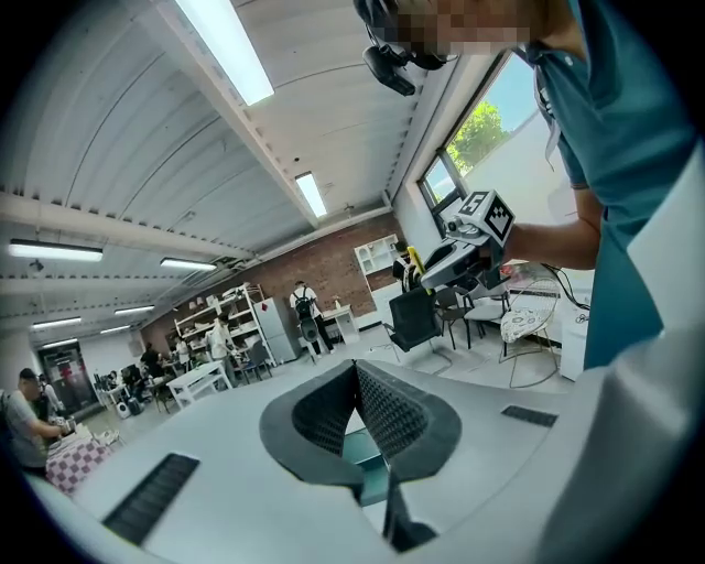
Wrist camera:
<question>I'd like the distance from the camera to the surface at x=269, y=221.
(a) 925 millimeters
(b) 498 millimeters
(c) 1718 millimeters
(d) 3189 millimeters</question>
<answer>d</answer>
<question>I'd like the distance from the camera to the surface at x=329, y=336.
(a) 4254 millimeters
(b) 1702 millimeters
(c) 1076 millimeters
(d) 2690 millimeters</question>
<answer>a</answer>
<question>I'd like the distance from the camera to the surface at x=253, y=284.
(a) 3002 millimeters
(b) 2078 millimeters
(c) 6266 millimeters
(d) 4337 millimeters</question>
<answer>d</answer>
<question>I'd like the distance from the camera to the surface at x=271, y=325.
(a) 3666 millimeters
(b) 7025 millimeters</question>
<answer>a</answer>
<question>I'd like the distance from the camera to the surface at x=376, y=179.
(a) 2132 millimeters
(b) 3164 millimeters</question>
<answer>b</answer>
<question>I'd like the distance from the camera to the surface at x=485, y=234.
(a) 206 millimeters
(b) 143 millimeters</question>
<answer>a</answer>
